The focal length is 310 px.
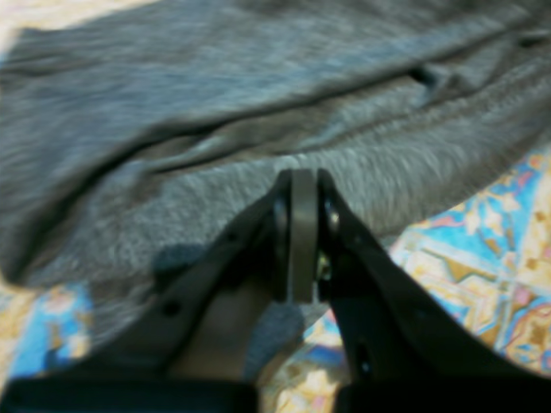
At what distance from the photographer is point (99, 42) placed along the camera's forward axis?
17.0cm

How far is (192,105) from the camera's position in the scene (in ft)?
0.551

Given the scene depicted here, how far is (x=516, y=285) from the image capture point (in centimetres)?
19.5

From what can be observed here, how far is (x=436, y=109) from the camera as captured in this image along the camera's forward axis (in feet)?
0.619

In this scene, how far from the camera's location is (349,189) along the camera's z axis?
0.176m

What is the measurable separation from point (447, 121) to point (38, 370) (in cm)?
26.5

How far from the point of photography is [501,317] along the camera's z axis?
0.194m

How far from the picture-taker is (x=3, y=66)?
16.5cm

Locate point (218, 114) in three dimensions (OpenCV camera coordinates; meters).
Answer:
(-0.030, -0.049, 0.171)

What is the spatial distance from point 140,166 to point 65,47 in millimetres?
69

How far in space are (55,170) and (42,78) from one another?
48 millimetres

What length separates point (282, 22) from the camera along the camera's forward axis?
179 millimetres

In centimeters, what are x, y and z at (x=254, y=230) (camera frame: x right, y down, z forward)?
(-0.6, 0.7, 9.0)

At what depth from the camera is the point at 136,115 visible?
0.166 metres

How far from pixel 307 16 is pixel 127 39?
99 mm

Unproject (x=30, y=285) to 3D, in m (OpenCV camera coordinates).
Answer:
(-0.120, 0.039, 0.164)

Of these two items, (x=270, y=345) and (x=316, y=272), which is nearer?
(x=316, y=272)

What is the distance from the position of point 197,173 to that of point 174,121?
0.029 metres

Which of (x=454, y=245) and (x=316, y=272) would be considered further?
(x=454, y=245)

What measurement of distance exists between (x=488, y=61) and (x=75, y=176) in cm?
25.0
